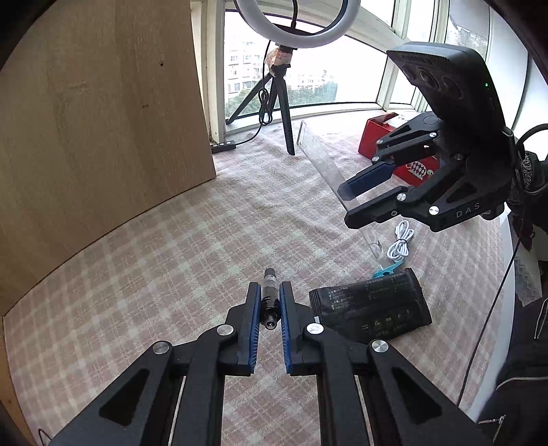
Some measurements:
The point at (436,292) and the point at (128,311): which of them is farther from the lens? -> The point at (436,292).
Depth estimate for the point at (342,334), please. Round it. -> 0.19m.
How far is the point at (163,278) from where the picture was taken? Round it. -> 0.22m.
The point at (203,283) is how far from the camera? Round it. -> 0.22m.
distance camera the point at (168,154)
Round it. -> 0.27m.
